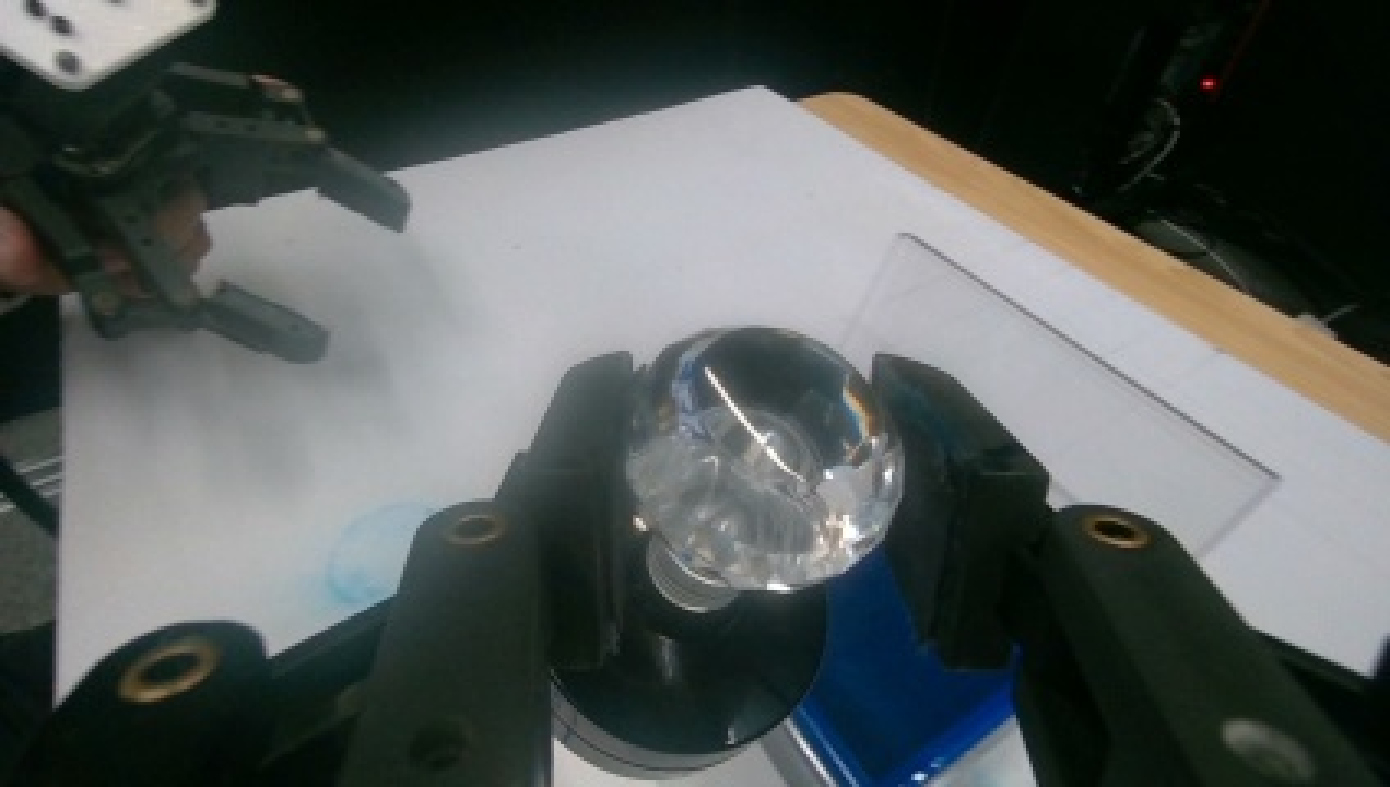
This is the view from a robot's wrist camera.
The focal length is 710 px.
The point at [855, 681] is 1.5 centimetres above the table.
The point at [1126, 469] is 7.0 centimetres above the table.
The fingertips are 14.5 centimetres off the table.
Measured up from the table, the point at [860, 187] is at 0.0 centimetres.
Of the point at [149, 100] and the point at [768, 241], the point at [149, 100] is higher.
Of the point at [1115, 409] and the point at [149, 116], the point at [149, 116] is higher.
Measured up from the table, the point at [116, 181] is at 10.2 centimetres.
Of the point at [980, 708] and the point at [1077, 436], the point at [1077, 436] is higher.
